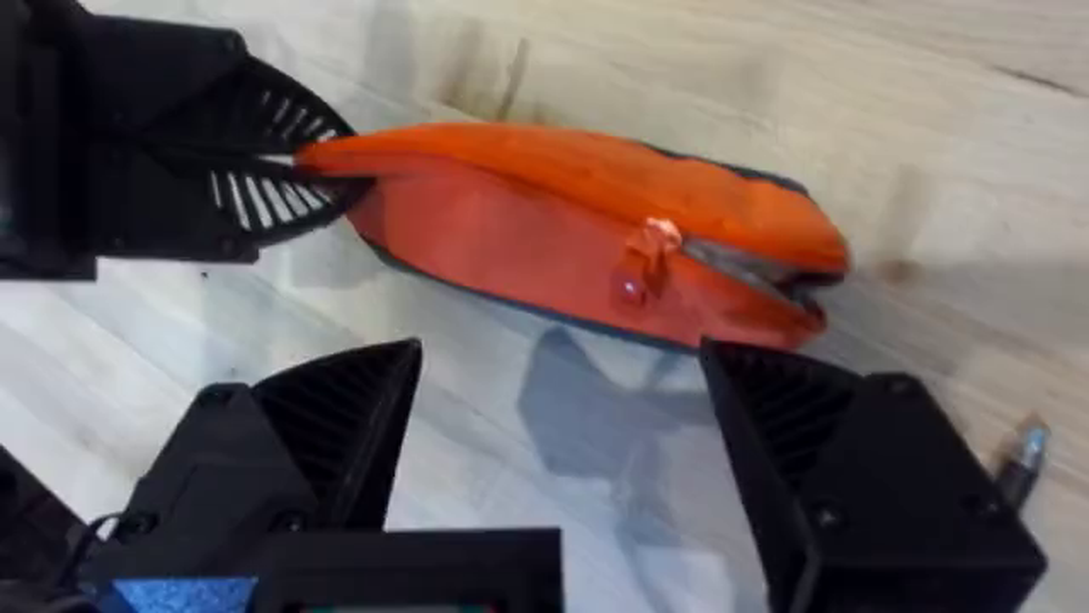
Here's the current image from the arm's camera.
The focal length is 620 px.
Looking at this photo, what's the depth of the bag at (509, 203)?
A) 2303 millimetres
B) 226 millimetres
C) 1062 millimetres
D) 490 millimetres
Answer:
B
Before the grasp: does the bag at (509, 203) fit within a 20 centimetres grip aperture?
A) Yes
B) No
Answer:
A
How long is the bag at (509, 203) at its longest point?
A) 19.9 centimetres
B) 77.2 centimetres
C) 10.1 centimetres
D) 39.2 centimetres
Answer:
A
